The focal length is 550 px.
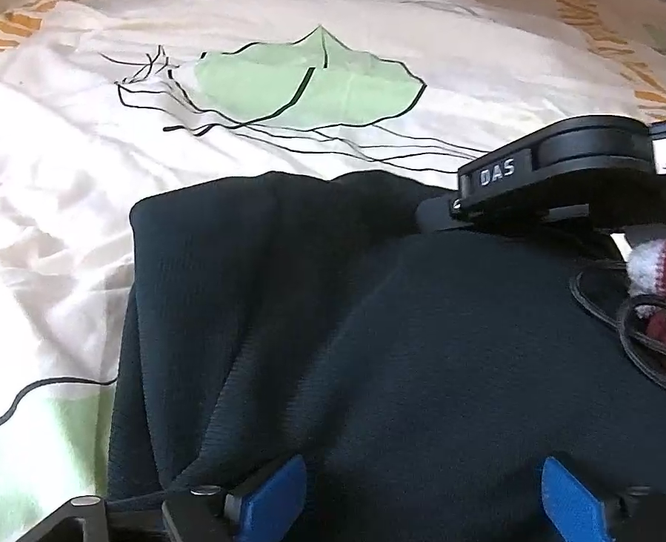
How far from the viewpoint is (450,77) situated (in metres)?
0.521

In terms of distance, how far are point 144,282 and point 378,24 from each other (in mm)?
533

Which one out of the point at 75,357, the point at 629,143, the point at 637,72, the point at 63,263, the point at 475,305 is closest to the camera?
the point at 629,143

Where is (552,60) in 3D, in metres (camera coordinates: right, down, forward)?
(0.256, -0.266, 0.599)

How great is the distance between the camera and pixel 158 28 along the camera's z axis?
1.829ft

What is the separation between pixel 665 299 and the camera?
13.8cm

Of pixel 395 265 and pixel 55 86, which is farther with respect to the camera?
pixel 55 86

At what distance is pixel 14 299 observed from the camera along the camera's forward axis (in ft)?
0.693

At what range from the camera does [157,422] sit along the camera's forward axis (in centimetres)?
14.3

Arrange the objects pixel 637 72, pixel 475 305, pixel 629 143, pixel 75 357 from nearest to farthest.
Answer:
1. pixel 629 143
2. pixel 475 305
3. pixel 75 357
4. pixel 637 72

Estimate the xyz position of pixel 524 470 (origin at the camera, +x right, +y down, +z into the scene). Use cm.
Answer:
(4.7, 5.0, 12.4)

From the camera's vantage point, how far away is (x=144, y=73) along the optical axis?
0.464 m

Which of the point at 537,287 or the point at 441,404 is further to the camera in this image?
the point at 537,287

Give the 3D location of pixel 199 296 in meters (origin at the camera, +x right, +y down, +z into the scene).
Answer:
(-0.042, 0.007, 0.168)

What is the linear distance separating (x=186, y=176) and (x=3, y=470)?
0.207 m

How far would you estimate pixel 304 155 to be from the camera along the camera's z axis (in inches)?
14.41

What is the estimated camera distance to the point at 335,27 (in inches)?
23.10

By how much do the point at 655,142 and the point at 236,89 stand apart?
369 millimetres

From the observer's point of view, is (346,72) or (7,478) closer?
(7,478)

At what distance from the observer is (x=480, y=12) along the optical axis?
0.728 meters

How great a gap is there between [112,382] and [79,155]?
0.192 metres

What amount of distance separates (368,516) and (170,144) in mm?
288

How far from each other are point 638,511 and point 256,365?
10.5cm
